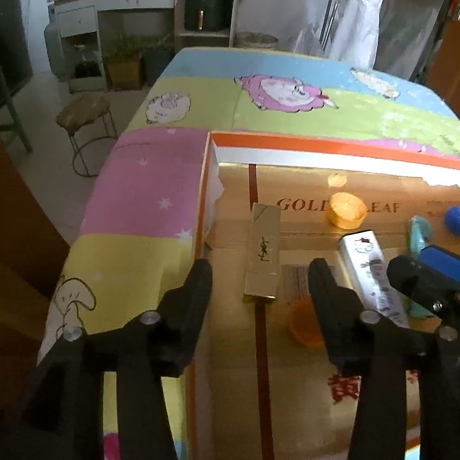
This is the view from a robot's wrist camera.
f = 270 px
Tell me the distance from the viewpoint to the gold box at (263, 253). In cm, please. 15.0 cm
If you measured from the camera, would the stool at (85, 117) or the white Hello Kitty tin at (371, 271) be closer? the white Hello Kitty tin
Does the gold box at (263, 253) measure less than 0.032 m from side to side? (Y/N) Y
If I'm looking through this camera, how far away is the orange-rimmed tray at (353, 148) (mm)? 222 mm
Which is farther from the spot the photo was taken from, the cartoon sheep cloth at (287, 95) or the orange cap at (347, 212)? the cartoon sheep cloth
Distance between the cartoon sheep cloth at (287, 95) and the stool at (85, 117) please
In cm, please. 90.2 cm
